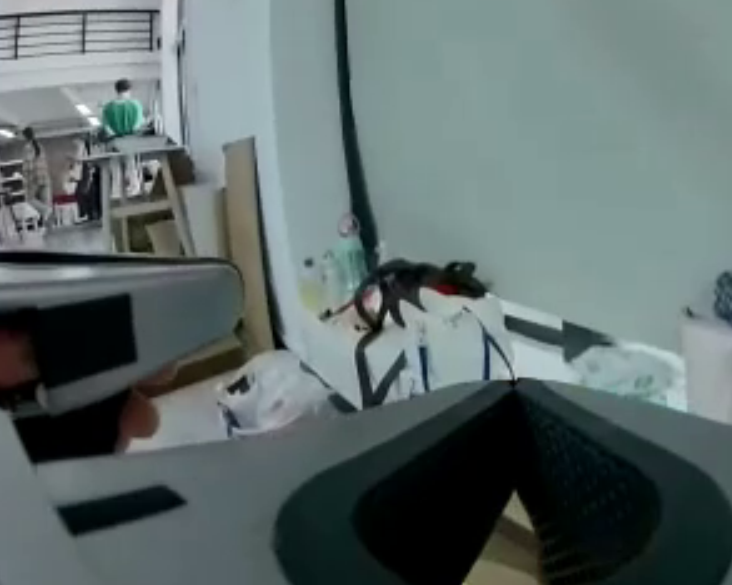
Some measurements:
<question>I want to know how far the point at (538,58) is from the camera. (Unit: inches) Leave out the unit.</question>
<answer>21.9</answer>
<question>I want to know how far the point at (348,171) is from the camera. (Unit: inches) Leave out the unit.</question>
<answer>53.0</answer>
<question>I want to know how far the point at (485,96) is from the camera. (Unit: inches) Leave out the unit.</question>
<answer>27.7</answer>
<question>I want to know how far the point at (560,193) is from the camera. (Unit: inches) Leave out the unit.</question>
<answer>24.3</answer>
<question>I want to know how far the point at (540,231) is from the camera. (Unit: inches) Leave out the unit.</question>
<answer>27.3</answer>
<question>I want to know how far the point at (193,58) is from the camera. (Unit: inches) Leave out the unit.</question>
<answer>100.8</answer>
